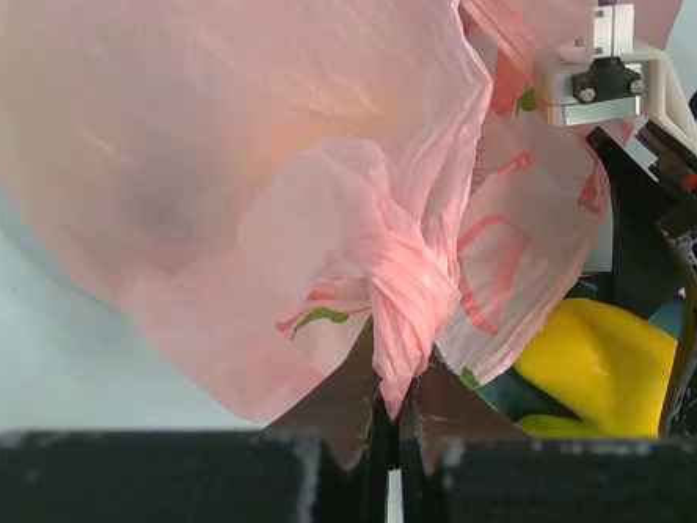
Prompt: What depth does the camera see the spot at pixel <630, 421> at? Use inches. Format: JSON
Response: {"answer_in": 11.7}

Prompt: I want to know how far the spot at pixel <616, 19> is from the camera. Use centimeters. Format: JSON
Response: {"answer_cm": 21.6}

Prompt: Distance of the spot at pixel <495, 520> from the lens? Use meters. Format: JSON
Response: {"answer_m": 0.032}

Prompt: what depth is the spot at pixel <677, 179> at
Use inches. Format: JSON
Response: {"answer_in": 8.5}

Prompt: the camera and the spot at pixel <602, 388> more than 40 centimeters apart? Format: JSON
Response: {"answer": false}

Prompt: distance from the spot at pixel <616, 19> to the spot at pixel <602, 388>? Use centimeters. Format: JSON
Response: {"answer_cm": 17.7}

